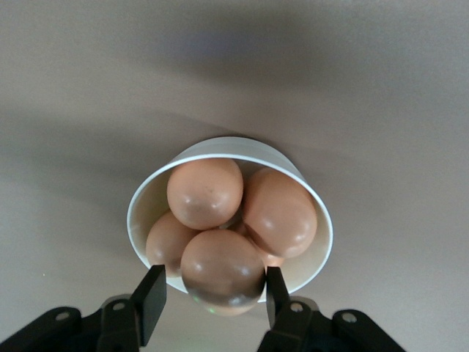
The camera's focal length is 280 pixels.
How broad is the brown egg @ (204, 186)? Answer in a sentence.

It's about 4.0 cm across.

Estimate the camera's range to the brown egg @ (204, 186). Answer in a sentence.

It's 14.3 cm away.

